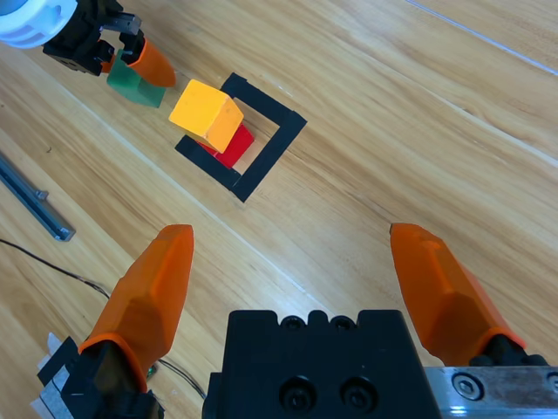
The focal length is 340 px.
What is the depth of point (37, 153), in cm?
40.9
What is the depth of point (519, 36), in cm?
30.4
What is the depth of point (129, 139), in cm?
38.3
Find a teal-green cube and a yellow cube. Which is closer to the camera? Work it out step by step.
Teal-green cube: pixel (123, 78), depth: about 34.6 cm
Yellow cube: pixel (206, 111), depth: about 27.3 cm
Comparison: 27.3 < 34.6
Closer: yellow cube
